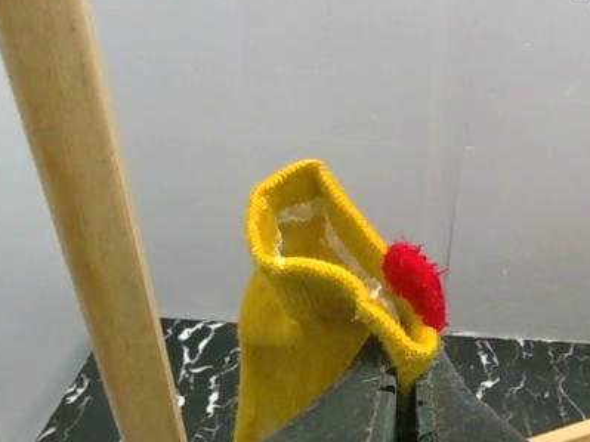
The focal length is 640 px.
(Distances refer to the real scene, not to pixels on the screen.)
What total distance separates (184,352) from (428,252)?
29.2 centimetres

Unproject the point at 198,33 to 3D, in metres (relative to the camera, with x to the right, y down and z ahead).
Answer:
(-0.084, -0.172, 0.630)

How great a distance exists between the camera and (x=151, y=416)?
0.665ft

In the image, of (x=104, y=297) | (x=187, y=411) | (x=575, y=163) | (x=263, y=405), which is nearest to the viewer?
(x=263, y=405)

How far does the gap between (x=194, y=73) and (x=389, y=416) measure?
591 mm

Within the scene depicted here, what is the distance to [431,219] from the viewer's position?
0.673m

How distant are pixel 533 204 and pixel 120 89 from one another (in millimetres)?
427

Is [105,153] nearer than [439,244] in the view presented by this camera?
Yes

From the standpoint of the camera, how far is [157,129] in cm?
68.5

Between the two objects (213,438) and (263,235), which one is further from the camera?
(213,438)

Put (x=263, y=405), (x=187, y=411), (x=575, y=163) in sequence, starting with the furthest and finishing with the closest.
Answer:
(x=187, y=411) > (x=575, y=163) > (x=263, y=405)

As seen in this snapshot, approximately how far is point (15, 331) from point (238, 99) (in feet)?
1.009

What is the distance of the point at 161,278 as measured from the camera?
770mm

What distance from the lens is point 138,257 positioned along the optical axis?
0.174 m

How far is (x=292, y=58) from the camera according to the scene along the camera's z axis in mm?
624

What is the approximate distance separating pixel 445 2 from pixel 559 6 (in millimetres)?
102

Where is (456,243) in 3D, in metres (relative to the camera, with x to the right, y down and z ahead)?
(0.176, 0.024, 0.681)

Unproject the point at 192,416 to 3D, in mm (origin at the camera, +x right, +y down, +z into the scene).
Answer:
(-98, 194, 649)

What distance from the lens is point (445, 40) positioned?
588 mm

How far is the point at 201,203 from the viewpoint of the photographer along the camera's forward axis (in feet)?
2.349

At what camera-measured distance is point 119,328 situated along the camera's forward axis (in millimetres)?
181

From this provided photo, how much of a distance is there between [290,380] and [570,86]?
21.10 inches

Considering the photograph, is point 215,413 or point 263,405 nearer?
point 263,405
